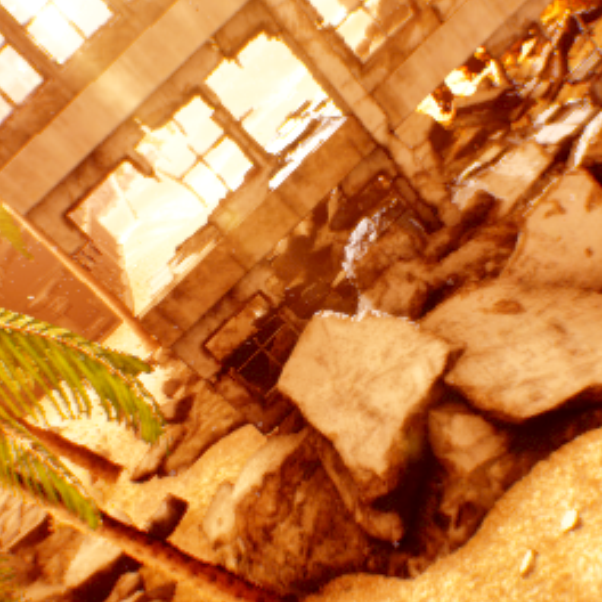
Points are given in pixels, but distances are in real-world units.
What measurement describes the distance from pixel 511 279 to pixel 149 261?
32.9 metres

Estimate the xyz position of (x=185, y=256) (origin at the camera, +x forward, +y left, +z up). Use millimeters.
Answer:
(13129, 2054, 778)

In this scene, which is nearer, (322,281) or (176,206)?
(322,281)

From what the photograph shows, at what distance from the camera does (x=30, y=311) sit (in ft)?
116

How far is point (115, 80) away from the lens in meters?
10.8

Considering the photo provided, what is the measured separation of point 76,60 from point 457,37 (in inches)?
237

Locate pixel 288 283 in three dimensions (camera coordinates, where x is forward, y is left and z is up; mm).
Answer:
(17549, 287, 386)

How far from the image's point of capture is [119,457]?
20.0 meters

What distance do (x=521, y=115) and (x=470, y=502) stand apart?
10251 millimetres

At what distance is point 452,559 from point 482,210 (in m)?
6.17

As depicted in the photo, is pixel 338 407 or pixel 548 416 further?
pixel 338 407

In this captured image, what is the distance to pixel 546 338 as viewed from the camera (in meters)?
9.98

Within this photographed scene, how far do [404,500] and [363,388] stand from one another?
1.66m

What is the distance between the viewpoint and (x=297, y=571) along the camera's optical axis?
441 inches

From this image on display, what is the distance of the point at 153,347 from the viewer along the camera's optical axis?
26.3m

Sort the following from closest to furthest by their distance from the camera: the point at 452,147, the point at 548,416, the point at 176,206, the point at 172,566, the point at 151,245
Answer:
the point at 172,566
the point at 548,416
the point at 452,147
the point at 151,245
the point at 176,206

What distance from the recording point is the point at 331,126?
12.3 meters

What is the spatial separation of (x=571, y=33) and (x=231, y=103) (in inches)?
2369

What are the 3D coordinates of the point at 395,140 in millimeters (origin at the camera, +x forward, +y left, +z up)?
(12135, -1578, 2645)

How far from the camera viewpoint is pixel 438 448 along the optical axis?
9851mm

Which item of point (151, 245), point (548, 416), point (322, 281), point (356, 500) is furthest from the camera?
point (151, 245)

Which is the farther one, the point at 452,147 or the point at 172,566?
the point at 452,147

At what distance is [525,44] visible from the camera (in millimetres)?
17923
